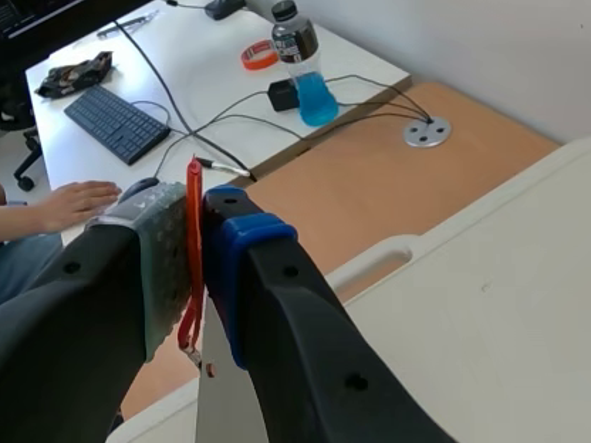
<question>How far does the keyboard near (115,122) sit from the orange handle near (193,230)?
[1] 1.18 m [2] 0.78 m [3] 1.78 m [4] 2.69 m</question>
<answer>1</answer>
<question>How far does pixel (499,279) sit from pixel (500,396)?
[1] 0.06 m [2] 0.09 m</question>
<answer>2</answer>
<question>How far does pixel (570,340) sit from pixel (330,68)?
[1] 0.83 m [2] 1.58 m</question>
<answer>1</answer>
<question>How far does pixel (196,3) sit from pixel (98,137)?
[1] 2.06 m [2] 0.63 m [3] 1.39 m [4] 0.94 m</question>
<answer>2</answer>
<question>The keyboard near (115,122) is less than 2 m from camera, true?
[1] No [2] Yes</question>
<answer>2</answer>
